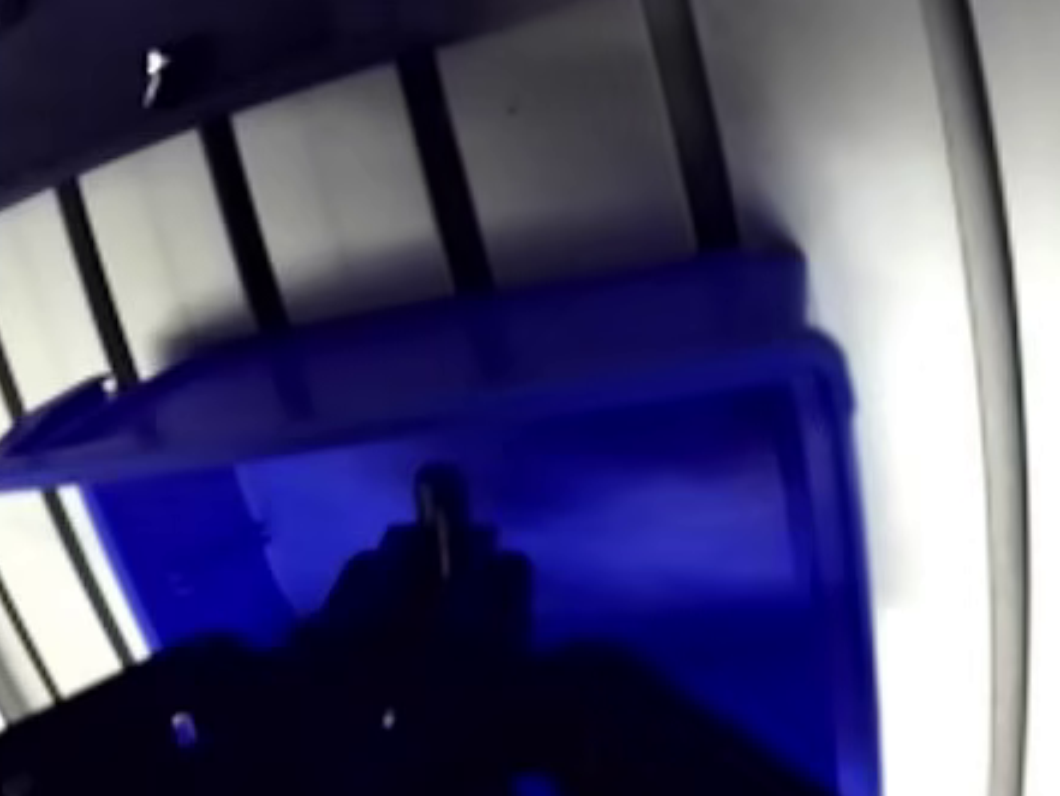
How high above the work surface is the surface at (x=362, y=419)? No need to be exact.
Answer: 3 inches
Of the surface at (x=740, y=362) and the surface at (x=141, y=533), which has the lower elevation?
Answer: the surface at (x=141, y=533)
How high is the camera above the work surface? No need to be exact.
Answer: 7 inches
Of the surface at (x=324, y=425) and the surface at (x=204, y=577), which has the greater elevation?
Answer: the surface at (x=324, y=425)
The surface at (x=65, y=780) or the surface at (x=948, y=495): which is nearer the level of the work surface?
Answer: the surface at (x=948, y=495)
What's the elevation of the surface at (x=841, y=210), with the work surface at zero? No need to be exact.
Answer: 0 inches
